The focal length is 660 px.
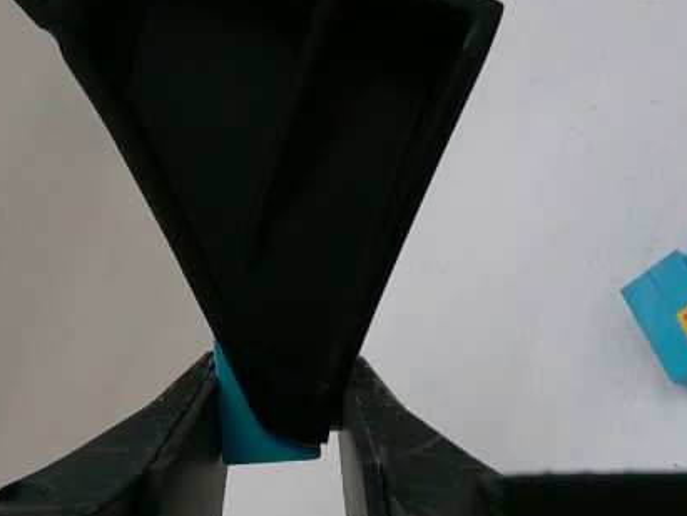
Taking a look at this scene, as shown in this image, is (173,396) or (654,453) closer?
(173,396)

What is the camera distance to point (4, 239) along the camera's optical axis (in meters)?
0.505

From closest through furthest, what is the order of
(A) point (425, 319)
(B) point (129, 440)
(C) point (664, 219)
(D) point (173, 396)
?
(B) point (129, 440)
(D) point (173, 396)
(C) point (664, 219)
(A) point (425, 319)

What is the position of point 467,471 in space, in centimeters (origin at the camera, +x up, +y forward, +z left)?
(-2.6, 8.0, -1.5)

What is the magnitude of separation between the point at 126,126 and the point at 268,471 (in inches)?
21.45

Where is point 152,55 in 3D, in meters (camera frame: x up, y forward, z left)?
(0.031, 0.102, 0.030)

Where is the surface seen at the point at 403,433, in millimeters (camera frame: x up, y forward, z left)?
(-25, 94, -9)

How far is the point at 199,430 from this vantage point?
0.343ft

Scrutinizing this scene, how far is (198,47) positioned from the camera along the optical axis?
0.335ft

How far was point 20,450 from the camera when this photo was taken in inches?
20.49

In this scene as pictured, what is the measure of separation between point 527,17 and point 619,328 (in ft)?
1.009

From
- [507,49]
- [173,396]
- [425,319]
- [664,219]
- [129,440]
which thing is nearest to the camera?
[129,440]

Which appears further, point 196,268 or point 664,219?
point 664,219

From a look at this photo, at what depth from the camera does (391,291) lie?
1.880 ft

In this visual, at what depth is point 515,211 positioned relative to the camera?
0.508m

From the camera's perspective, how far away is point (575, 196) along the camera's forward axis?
0.474m

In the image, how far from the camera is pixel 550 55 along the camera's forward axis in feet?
1.796

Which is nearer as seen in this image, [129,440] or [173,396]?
[129,440]

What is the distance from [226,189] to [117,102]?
0.84 inches

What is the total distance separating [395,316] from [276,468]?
0.181 meters

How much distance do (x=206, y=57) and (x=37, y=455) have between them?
0.527 m

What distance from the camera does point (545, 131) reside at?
0.519m
